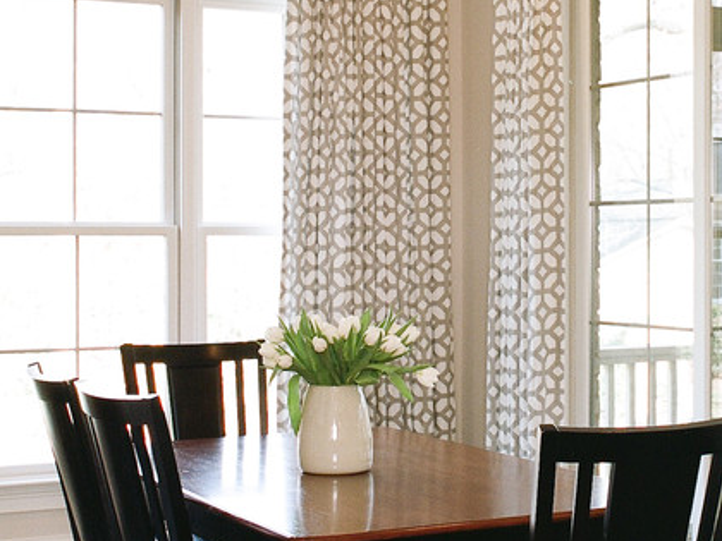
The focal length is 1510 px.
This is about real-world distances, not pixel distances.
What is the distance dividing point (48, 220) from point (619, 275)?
209cm

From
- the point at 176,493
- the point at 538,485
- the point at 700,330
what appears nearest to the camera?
the point at 538,485

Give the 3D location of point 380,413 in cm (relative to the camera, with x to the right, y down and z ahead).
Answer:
(8, 54, 577)

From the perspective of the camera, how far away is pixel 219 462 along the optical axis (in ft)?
12.2

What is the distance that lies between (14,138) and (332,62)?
1.19 meters

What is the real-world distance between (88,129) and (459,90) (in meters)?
1.47

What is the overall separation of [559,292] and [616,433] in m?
3.03

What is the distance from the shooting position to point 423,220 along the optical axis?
5.95 metres

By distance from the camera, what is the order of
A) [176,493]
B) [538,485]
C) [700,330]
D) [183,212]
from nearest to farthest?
1. [538,485]
2. [176,493]
3. [700,330]
4. [183,212]

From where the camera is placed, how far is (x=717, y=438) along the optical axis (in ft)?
8.08

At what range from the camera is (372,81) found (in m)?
5.85

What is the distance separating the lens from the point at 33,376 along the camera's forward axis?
3.53 metres

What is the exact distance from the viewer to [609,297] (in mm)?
5391

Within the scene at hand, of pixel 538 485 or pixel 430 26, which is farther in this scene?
pixel 430 26

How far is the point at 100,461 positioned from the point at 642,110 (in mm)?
2716

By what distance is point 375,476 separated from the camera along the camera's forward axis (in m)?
3.42

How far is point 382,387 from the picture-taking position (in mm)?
5815

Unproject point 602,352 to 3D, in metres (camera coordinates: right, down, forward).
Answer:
(0.87, 0.30, 5.42)

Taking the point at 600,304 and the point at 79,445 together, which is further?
the point at 600,304

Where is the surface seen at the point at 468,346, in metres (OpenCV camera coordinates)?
(0.44, 0.31, 6.10)

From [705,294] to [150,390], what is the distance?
1779mm

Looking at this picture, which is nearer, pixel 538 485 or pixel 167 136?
pixel 538 485

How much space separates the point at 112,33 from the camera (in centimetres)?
575
